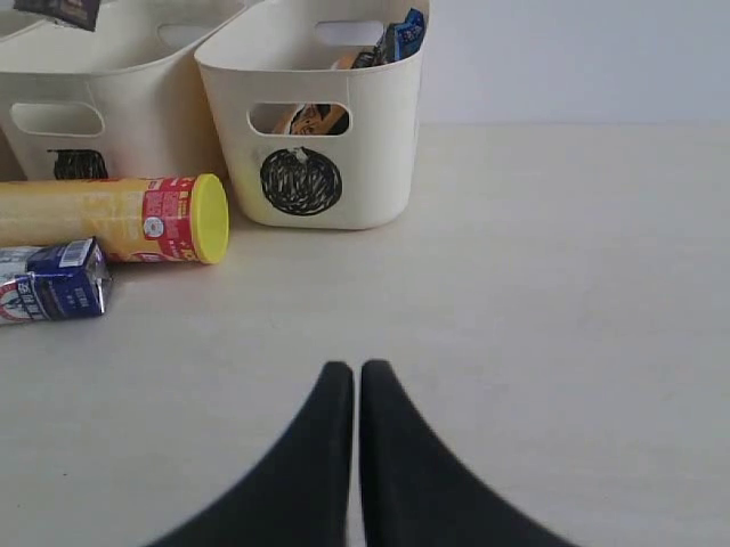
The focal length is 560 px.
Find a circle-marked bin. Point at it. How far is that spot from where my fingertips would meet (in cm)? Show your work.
Where the fingertips would meet: pixel (360, 398), depth ≈ 12.0 cm
Circle-marked bin: pixel (346, 181), depth ≈ 45.2 cm
Ahead = object depth − fingertip depth = 45.2 − 12.0 = 33.2 cm
Right of the fingertips ≈ -1.3 cm
Down from the fingertips ≈ -8.7 cm
Distance = √(ahead² + right² + down²) = √(33.2² + (-1.3)² + (-8.7)²) = 34.3 cm
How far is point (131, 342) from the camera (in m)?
0.39
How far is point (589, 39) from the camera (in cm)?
59.5
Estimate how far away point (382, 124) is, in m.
0.43
